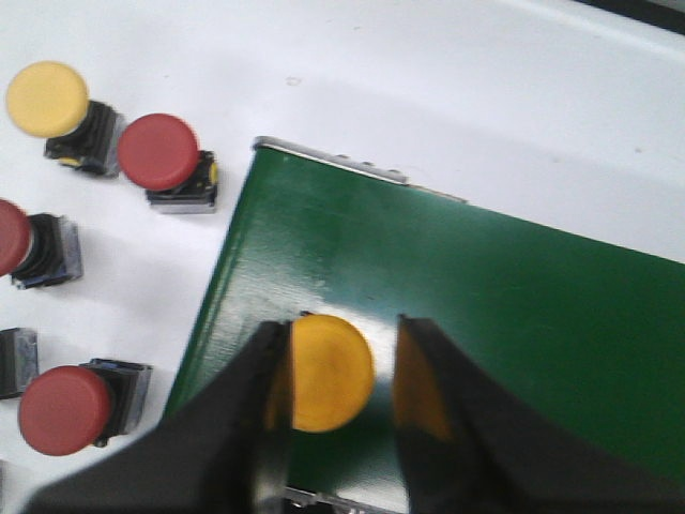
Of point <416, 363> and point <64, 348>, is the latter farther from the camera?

Yes

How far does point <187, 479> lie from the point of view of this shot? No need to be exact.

0.06 meters

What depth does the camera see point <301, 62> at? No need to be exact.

0.34 meters

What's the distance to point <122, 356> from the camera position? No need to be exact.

0.31 meters

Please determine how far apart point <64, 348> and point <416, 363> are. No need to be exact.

0.27 meters

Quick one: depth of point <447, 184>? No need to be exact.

0.34 meters

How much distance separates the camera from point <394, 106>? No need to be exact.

0.34 meters

